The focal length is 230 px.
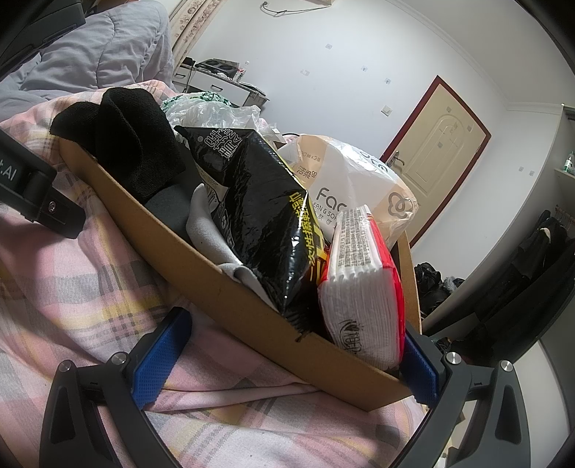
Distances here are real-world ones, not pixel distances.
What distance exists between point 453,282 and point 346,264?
1587mm

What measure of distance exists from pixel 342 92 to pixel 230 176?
8.074 feet

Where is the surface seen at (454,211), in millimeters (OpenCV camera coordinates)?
(1889, -279, 2064)

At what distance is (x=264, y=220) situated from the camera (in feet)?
0.327

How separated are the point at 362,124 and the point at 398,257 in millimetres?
2328

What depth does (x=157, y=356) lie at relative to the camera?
6.6 cm

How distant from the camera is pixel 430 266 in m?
1.408

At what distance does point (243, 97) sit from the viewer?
173.9 centimetres

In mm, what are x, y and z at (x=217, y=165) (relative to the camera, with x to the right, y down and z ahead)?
(-38, -38, 118)

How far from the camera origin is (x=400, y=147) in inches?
83.33

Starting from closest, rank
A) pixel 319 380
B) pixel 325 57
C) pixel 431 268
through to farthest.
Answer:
1. pixel 319 380
2. pixel 431 268
3. pixel 325 57

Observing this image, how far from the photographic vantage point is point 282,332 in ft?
0.292

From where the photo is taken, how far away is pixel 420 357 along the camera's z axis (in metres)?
0.067

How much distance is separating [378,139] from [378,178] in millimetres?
2312

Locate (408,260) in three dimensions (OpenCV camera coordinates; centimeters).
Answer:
(12.3, 2.5, 20.8)

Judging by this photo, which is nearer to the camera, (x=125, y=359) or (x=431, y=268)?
(x=125, y=359)

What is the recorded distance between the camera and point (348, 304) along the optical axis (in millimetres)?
76

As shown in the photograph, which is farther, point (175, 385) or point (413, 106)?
point (413, 106)

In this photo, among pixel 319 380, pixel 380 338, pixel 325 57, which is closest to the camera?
pixel 380 338

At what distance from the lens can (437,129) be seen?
192.7 cm

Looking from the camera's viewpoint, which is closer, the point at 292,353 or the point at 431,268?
the point at 292,353

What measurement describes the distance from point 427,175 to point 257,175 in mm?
2676

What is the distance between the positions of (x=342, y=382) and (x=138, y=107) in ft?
0.723
